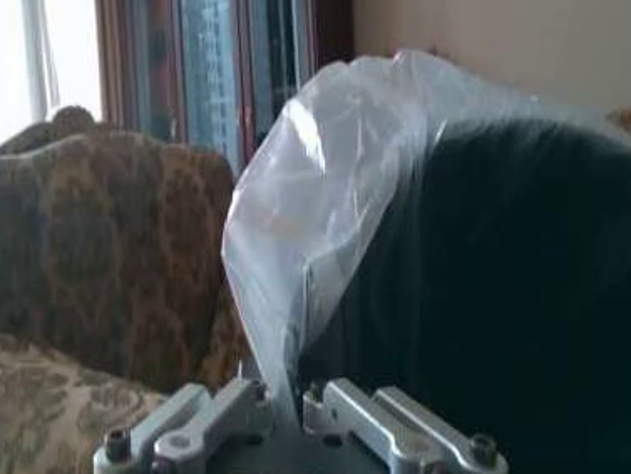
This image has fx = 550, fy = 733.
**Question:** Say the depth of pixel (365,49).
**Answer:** 286.6 cm

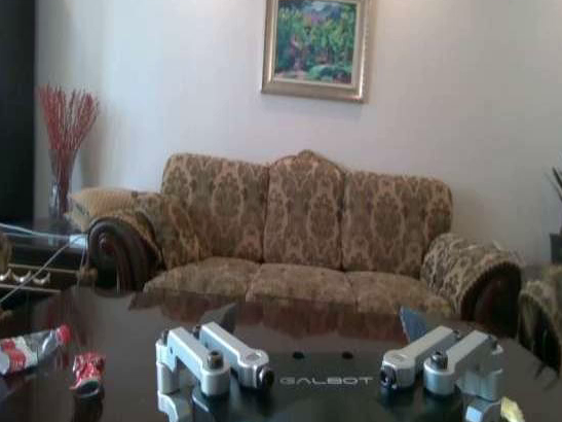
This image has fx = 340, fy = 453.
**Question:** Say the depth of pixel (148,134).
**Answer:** 269.4 cm

